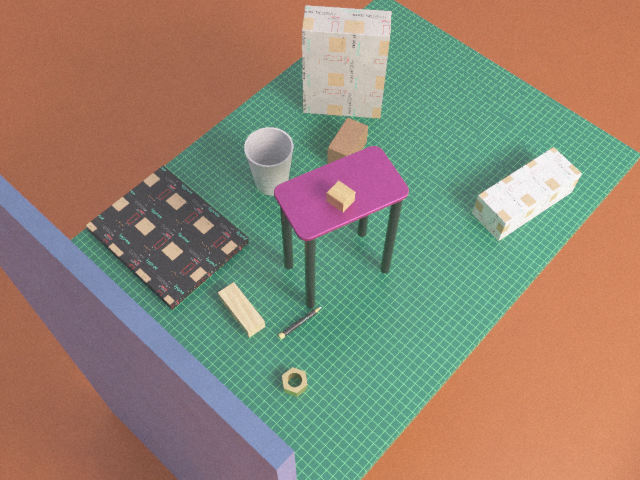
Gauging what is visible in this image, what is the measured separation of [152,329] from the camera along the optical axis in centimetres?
63.7

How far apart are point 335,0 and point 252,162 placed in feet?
5.383

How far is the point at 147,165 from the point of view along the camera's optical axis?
2.386m

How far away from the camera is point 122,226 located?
1.357m

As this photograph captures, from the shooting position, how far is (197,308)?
130.0cm

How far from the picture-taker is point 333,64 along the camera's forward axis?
4.571 ft

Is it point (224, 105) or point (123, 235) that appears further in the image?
point (224, 105)

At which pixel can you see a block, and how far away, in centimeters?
[241,309], 127.2 centimeters

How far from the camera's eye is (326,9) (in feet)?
4.438

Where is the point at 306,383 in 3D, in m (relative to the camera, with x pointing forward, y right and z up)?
(1.212, -0.022, -0.233)

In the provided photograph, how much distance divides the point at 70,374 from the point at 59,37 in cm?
128.5

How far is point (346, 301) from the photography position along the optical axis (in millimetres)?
1309

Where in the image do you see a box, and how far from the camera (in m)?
(167, 236), 1.347 m

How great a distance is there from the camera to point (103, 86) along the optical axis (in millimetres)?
2551

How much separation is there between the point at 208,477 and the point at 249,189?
54.7 centimetres

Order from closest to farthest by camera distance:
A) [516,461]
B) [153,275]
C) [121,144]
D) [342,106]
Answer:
[153,275]
[342,106]
[516,461]
[121,144]

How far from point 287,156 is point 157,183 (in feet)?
0.824

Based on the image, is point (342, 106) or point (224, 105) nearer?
point (342, 106)

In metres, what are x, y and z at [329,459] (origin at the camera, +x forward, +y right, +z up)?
(1.171, 0.015, -0.345)
